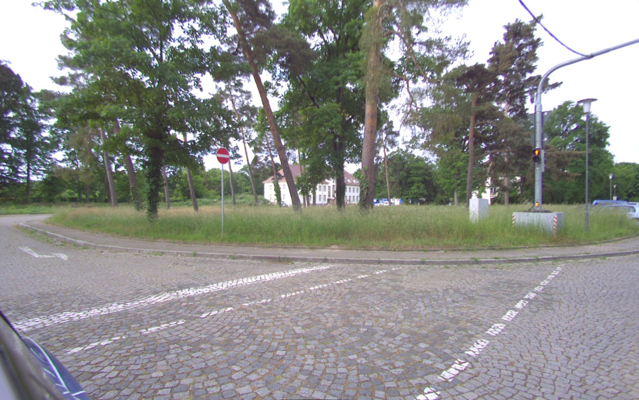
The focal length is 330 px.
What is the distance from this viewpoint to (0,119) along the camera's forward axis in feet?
204

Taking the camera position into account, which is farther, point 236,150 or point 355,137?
point 355,137

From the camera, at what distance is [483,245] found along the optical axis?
10.6m

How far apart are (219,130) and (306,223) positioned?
725 cm

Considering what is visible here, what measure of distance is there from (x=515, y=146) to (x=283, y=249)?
2268 centimetres

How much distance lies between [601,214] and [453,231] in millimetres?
7987

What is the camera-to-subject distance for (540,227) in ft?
38.6

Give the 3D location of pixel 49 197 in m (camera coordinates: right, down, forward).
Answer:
(-58.41, -0.19, 73.08)

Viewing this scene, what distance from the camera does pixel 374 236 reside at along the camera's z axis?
1078cm

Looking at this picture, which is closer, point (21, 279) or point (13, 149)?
point (21, 279)

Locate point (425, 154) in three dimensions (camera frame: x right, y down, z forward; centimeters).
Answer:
(459, -179, 1380)

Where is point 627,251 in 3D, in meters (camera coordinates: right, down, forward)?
(9.73, 1.60, 10.32)

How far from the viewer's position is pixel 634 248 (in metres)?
11.0

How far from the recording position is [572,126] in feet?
258

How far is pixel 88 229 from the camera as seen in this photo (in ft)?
55.5

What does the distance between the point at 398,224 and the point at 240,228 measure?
5.51m

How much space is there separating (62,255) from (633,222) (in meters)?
22.4

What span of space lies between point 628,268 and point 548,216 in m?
4.42

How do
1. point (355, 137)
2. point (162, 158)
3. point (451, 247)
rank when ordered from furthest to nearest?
point (355, 137)
point (162, 158)
point (451, 247)

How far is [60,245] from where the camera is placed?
515 inches

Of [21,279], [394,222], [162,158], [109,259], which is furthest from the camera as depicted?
[162,158]

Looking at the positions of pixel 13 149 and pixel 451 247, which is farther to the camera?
pixel 13 149

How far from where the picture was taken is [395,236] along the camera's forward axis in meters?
10.9
